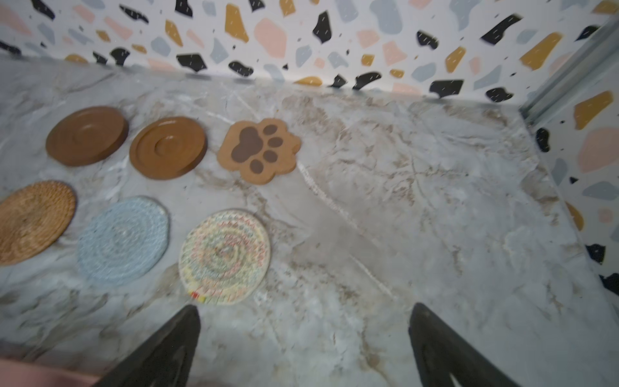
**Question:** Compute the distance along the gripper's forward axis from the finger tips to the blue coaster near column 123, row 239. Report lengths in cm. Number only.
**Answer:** 15.4

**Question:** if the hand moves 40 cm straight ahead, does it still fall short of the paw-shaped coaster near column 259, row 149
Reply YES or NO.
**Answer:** NO

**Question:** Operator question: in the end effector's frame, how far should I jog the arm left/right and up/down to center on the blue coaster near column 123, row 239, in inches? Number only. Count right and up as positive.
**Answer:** [-8.7, -3.2]

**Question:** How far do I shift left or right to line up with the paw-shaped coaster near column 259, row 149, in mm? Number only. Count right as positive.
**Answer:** -67

